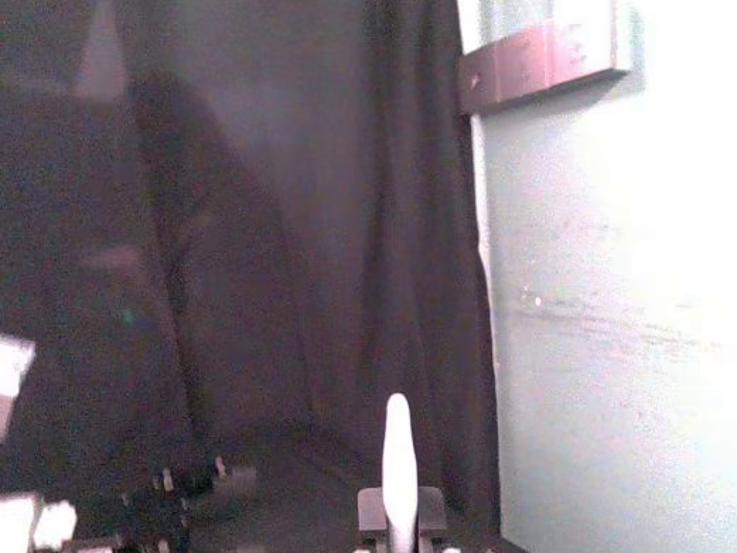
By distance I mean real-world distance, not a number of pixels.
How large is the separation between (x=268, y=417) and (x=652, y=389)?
0.574 metres

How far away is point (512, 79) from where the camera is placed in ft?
2.646

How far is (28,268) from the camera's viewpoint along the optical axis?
2.426ft

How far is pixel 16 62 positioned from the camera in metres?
0.714

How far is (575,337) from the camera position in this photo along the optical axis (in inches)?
31.81

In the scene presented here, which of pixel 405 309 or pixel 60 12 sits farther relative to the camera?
pixel 405 309

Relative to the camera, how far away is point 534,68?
0.774 metres

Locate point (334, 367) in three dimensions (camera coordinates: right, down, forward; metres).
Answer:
(-0.056, 0.151, 0.922)

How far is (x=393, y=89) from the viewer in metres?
0.894

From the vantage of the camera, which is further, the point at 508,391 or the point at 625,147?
the point at 508,391

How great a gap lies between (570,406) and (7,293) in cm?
80.7

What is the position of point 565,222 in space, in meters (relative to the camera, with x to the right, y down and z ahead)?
(0.281, -0.076, 0.802)

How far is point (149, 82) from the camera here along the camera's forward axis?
0.782 meters

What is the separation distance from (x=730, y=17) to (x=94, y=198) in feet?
2.623

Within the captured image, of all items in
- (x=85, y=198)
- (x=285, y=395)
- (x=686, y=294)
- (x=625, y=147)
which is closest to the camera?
(x=686, y=294)

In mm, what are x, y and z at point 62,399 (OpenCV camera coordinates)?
(-433, 175, 773)

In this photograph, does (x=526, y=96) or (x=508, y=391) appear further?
(x=508, y=391)

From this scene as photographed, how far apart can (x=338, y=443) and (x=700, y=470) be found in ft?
1.557

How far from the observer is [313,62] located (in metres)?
0.861

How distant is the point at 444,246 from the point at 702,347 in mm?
394

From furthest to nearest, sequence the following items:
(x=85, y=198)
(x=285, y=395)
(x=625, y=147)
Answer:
(x=285, y=395) > (x=85, y=198) > (x=625, y=147)

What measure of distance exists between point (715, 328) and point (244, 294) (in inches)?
25.15

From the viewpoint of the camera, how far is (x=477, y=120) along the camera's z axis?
910 millimetres
